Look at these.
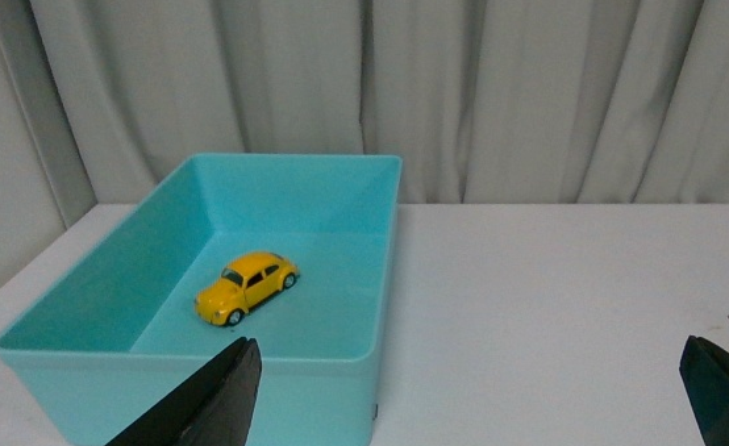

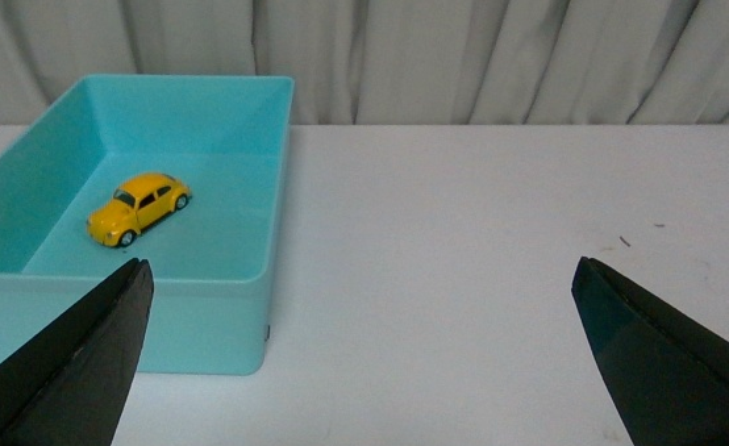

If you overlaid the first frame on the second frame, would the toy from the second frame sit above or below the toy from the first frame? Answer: above
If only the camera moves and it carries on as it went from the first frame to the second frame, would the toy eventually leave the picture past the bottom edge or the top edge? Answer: the top edge
